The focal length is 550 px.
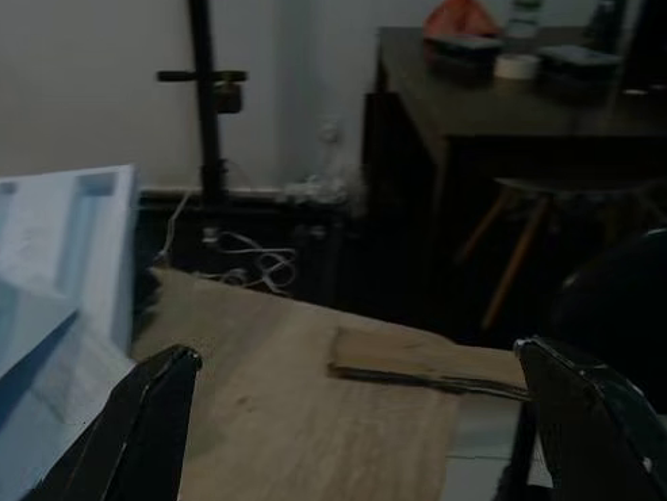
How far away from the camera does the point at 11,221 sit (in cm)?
32.8

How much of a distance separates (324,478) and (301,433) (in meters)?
0.030

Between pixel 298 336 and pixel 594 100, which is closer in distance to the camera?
pixel 298 336

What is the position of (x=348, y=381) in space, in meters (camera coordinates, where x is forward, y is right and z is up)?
(0.327, 0.009, -0.079)

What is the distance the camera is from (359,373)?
1.085 feet

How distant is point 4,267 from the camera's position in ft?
0.999

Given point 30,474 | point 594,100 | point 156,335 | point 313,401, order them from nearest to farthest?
point 30,474
point 313,401
point 156,335
point 594,100

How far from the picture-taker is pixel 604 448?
7.9 centimetres

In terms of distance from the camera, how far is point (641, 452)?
72 millimetres

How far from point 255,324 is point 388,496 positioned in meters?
0.153

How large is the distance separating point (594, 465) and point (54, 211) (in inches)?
13.07

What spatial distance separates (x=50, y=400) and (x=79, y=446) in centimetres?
22.7

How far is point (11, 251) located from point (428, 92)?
79.3cm

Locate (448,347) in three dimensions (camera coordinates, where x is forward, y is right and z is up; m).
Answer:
(0.350, 0.073, -0.062)

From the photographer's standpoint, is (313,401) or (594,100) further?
(594,100)

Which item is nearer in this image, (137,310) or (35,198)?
(35,198)

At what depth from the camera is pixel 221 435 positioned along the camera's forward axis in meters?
0.291

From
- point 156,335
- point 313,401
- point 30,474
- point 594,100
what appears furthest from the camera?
point 594,100

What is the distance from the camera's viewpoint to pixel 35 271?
0.305 m

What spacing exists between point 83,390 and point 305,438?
0.385 ft

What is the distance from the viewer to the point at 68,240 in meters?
0.320

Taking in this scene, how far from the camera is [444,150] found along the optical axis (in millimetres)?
802

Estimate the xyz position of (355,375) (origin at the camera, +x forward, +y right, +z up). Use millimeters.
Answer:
(332, 13, -76)
